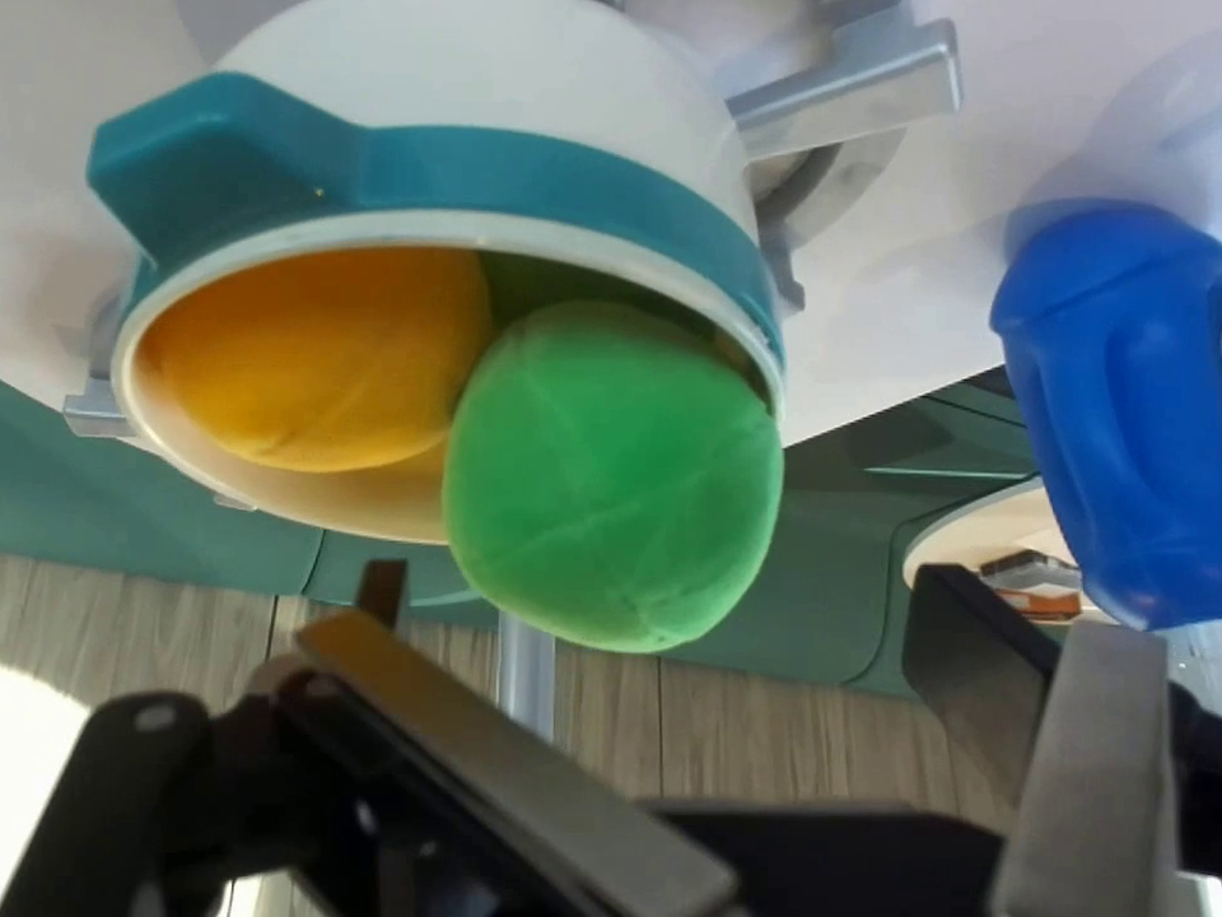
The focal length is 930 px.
open gripper how much for the green stuffed toy? Give it in cm.
Answer: About 5.7cm across.
Depth check: which is nearer the camera, the blue bottle or the green stuffed toy?
Answer: The green stuffed toy is the nearer one.
